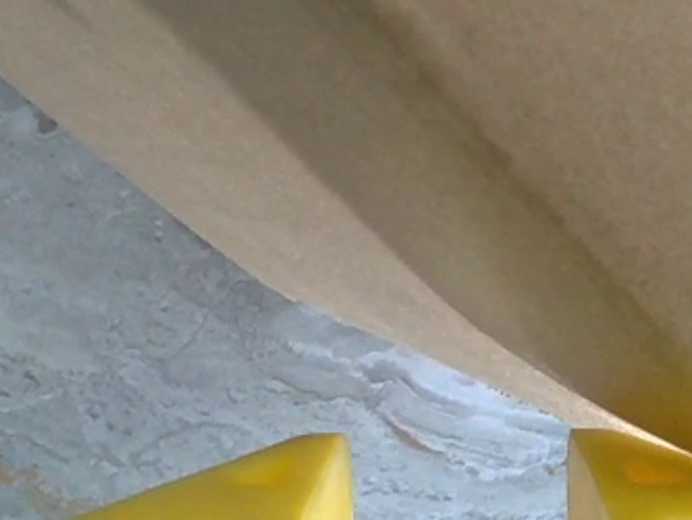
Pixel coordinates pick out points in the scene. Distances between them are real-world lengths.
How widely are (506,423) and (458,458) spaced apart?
2.0 cm

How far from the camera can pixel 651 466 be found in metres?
0.078

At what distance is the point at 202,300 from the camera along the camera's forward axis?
0.687ft

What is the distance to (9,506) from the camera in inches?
7.69

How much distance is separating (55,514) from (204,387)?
0.042m

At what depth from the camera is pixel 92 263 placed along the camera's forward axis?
197 mm

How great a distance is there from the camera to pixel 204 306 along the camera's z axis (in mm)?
210

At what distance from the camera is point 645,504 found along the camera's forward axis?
0.231ft

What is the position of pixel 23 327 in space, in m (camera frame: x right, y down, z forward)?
(-0.071, 0.014, 0.192)

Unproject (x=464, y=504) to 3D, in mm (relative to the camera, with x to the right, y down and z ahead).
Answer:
(36, 73, 253)

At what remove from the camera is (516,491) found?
0.262 metres

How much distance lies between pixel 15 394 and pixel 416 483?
0.367ft

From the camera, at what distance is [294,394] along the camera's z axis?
0.223 m

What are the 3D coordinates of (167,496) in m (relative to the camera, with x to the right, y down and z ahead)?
(-0.016, 0.021, 0.079)

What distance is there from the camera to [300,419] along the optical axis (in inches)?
8.85
